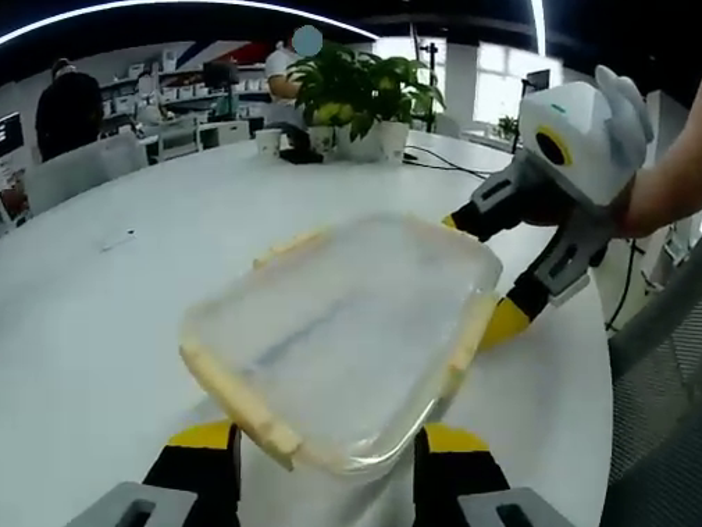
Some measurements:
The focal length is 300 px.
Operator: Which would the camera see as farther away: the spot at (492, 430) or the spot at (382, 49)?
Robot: spot at (382, 49)
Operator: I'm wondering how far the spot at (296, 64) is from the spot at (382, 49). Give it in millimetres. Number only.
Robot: 6374
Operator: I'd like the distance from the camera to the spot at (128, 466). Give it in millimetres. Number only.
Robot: 98
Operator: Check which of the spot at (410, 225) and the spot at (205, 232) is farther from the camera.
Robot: spot at (205, 232)
